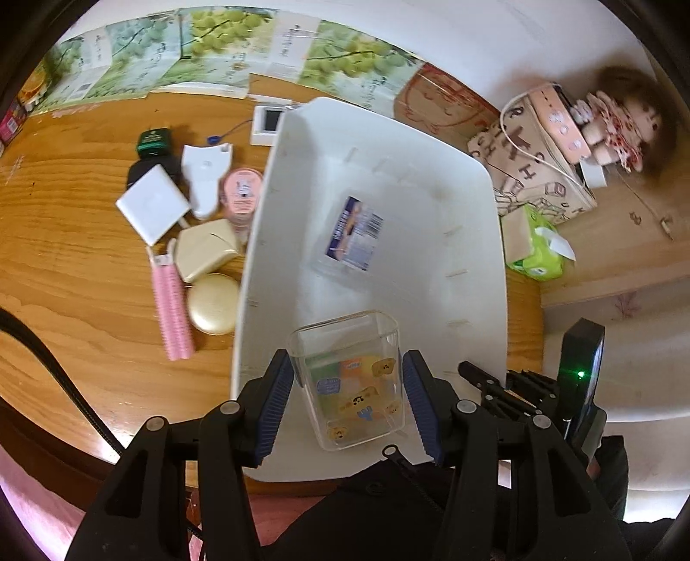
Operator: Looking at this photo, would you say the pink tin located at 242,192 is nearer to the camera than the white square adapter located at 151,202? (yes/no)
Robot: No.
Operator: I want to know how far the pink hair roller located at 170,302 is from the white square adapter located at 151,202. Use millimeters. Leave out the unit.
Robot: 90
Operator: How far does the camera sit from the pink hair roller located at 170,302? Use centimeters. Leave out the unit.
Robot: 19.0
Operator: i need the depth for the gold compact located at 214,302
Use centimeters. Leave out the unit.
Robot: 20.8
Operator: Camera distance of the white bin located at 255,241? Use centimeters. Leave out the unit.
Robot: 16.6
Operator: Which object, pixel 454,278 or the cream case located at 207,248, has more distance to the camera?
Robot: pixel 454,278
